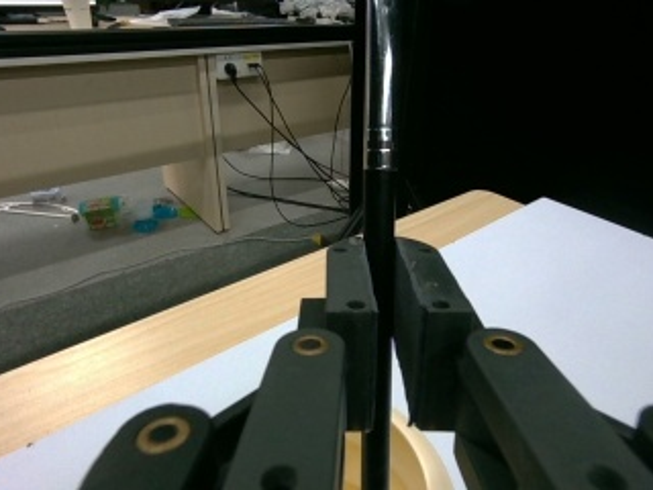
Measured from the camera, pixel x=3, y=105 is 47.2 inches away.
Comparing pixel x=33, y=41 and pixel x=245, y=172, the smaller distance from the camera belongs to pixel x=33, y=41.
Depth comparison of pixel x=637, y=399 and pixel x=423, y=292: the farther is pixel x=637, y=399.
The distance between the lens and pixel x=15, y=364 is 46.8 inches.
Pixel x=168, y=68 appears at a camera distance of 53.8 inches.
